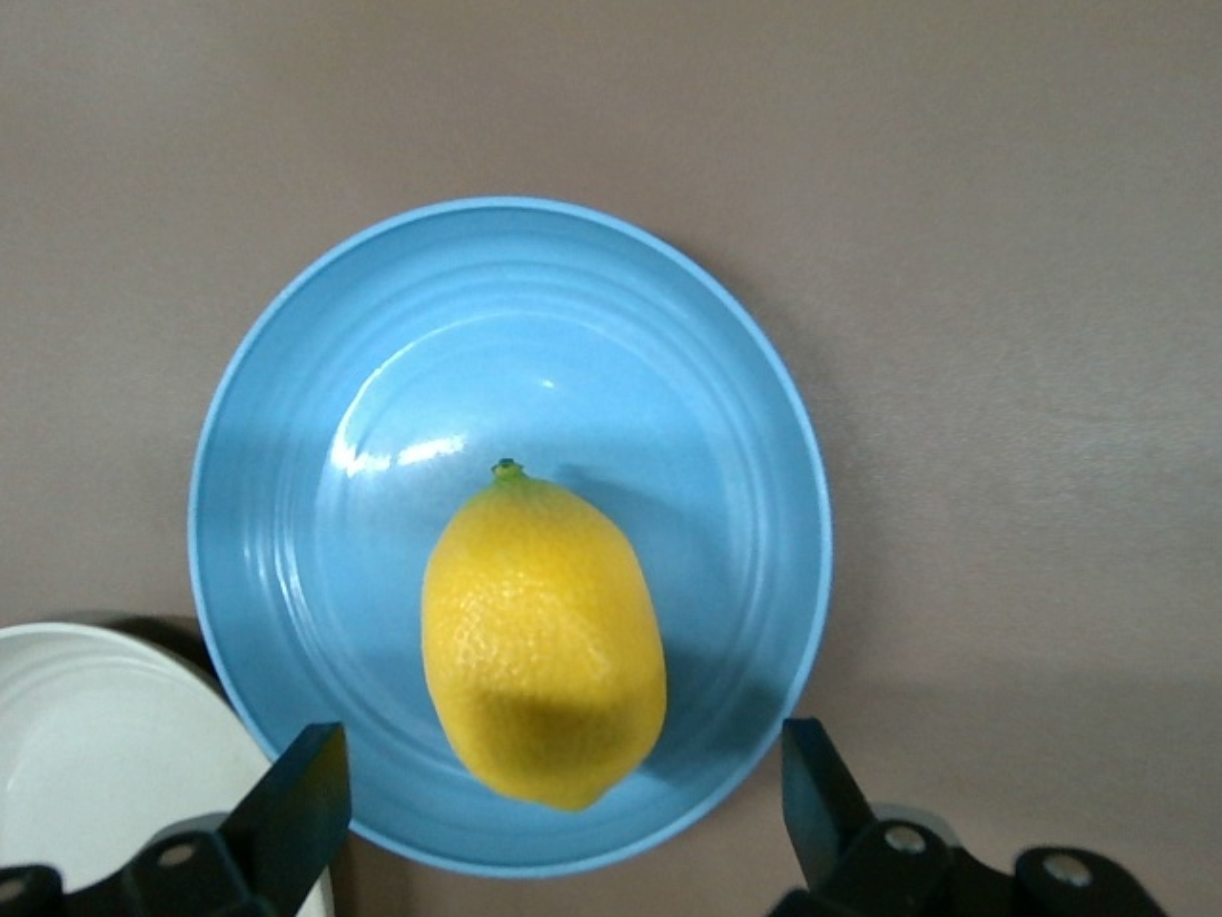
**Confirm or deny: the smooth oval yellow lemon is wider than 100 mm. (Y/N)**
N

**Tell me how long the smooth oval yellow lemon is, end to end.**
Around 92 mm

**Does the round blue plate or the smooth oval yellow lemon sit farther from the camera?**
The round blue plate

